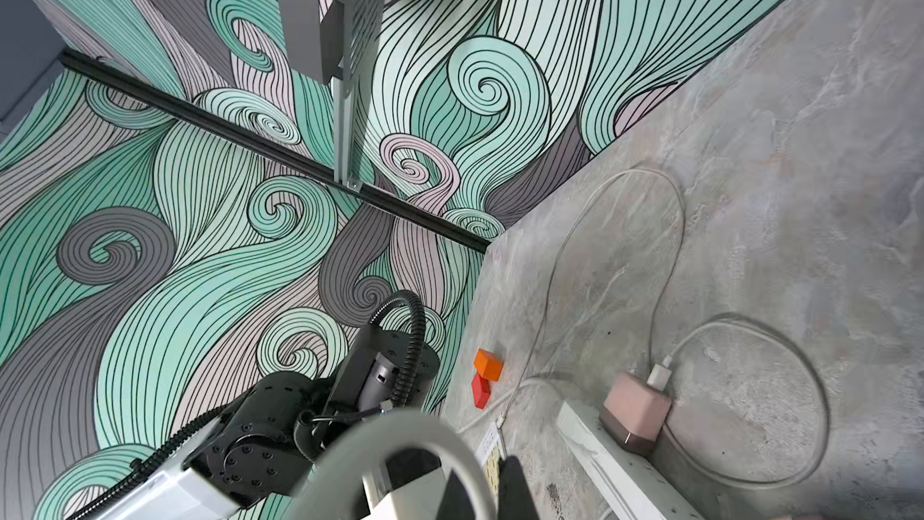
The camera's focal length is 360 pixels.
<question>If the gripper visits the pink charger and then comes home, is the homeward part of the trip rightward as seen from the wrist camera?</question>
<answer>no</answer>
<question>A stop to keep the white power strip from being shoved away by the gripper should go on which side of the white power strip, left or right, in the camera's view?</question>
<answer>right</answer>
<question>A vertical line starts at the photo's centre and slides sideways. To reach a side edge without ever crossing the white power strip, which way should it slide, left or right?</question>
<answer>left</answer>
